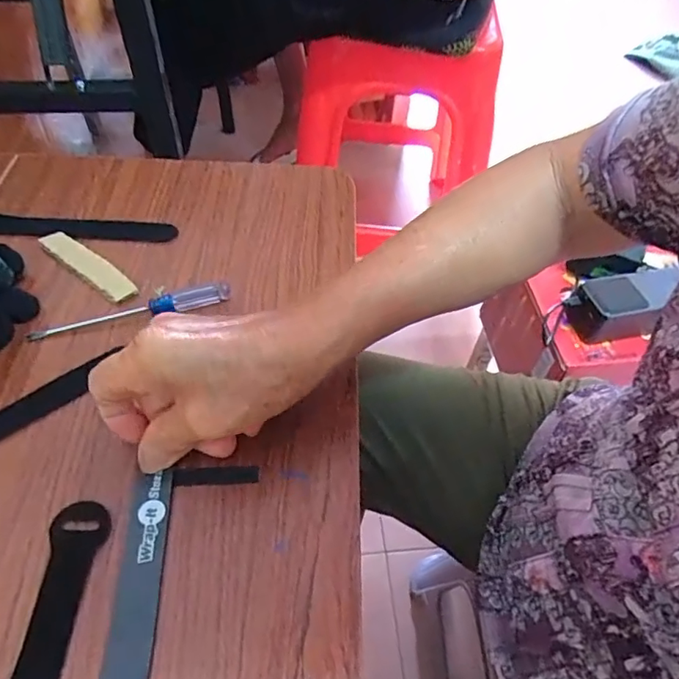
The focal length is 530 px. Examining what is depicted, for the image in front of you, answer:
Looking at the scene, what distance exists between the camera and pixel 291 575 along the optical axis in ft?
0.84

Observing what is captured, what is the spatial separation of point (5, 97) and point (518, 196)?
586 mm

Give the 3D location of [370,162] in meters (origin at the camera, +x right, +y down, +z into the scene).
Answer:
(0.076, -0.430, 1.295)

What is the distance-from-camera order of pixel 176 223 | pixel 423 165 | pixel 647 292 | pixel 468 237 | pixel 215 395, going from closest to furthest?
pixel 215 395 → pixel 468 237 → pixel 176 223 → pixel 647 292 → pixel 423 165

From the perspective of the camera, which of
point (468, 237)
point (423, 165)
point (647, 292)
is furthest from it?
point (423, 165)

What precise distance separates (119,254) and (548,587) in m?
0.35

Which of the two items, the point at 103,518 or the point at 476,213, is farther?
the point at 476,213

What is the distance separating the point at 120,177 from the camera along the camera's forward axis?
16.99 inches

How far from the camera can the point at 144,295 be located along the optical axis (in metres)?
0.36

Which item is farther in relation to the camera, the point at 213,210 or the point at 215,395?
the point at 213,210

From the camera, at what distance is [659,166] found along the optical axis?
0.844ft

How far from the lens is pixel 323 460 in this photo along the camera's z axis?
29.6cm

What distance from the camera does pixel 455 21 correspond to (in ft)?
2.57

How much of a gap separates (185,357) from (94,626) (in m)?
0.13

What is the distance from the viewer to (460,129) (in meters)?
0.92

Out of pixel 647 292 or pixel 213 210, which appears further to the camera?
pixel 647 292

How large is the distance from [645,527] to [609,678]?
71mm

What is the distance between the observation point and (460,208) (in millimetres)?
309

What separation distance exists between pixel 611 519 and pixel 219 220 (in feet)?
1.06

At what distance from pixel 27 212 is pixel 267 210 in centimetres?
18.0

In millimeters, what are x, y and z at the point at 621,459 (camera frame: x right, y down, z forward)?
(147, 62, 277)

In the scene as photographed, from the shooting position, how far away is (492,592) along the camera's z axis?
0.34 metres

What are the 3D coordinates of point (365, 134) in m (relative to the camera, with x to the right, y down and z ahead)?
(0.062, -0.492, 1.280)
